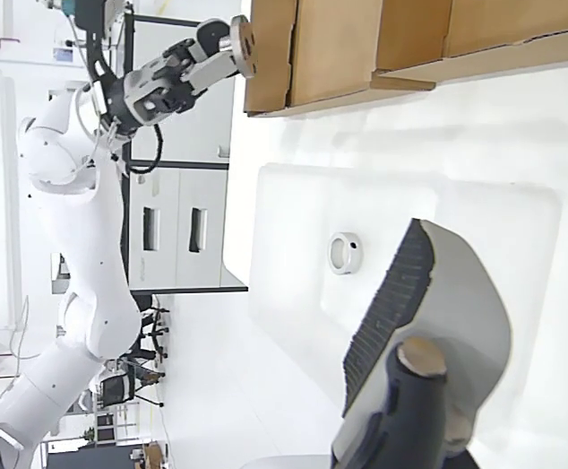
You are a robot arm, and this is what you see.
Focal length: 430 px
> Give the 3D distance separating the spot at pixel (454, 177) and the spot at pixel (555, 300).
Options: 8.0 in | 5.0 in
5.0 in
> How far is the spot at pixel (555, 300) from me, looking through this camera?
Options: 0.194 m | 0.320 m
0.320 m
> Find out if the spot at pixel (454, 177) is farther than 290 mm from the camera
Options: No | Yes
Yes
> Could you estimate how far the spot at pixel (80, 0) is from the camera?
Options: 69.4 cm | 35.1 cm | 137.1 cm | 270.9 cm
35.1 cm
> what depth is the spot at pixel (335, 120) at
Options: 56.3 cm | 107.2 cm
56.3 cm
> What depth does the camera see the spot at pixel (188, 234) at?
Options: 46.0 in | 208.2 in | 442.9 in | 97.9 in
46.0 in
